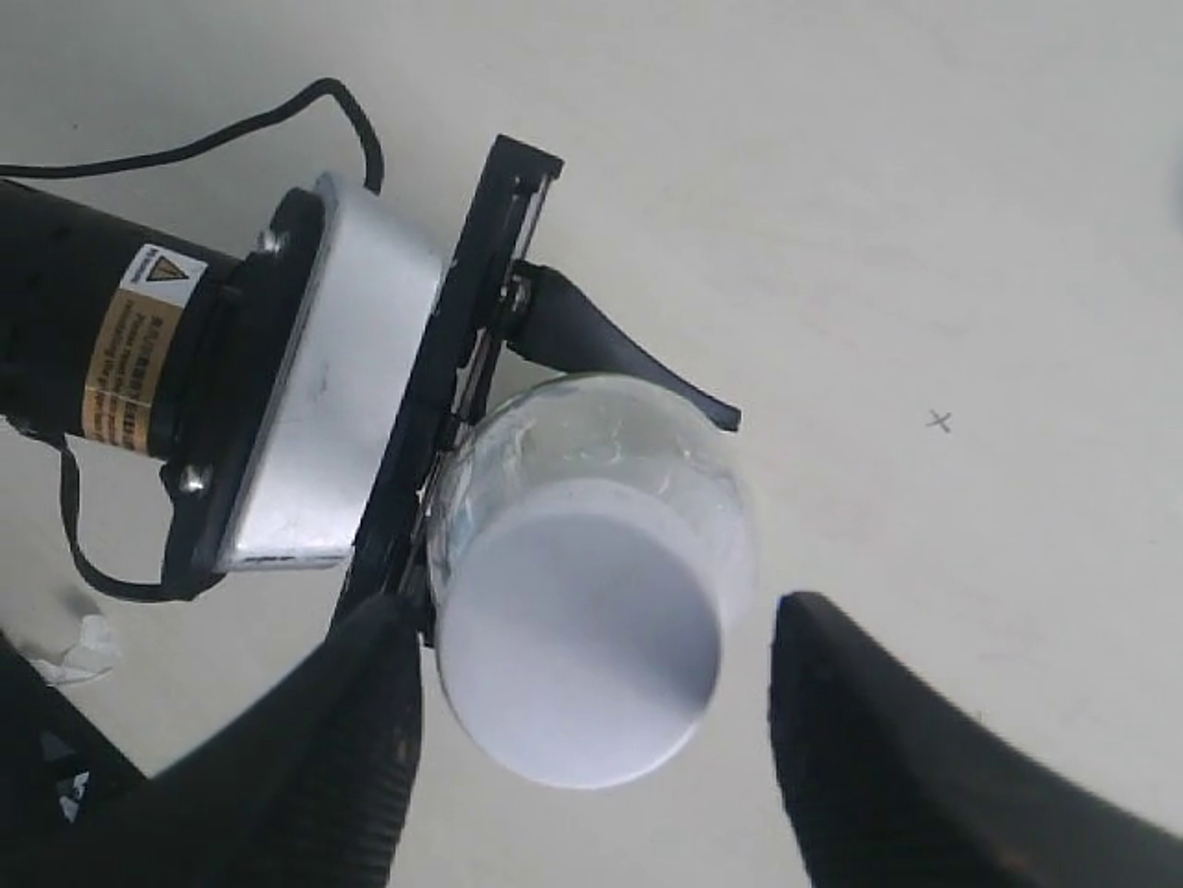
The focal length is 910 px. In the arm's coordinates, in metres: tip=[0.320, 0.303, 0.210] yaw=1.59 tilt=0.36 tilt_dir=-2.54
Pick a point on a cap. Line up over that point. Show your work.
Cap: pixel (583, 639)
Spot straight below the gripper: (604, 660)
Error right in the image ≈ -0.003 m
Error up in the image ≈ 0.002 m
Image right, in the arm's axes = (cos(yaw), sin(yaw)) = (cos(1.59), sin(1.59)) = (-0.019, 1.000)
Image up, in the arm's axes = (-sin(yaw), cos(yaw)) = (-1.000, -0.019)
Move = error right * image right + error up * image up = -0.003 * (-0.019, 1.000) + 0.002 * (-1.000, -0.019) = (-0.002, -0.003) m
Target = tip + move = (0.320, 0.303) + (-0.002, -0.003) = (0.318, 0.300) m
Length of the move = sqrt((-0.002)^2 + (-0.003)^2) = 0.004 m
Already lined up (within 0.02 m)? 0.004 < 0.02, so yes
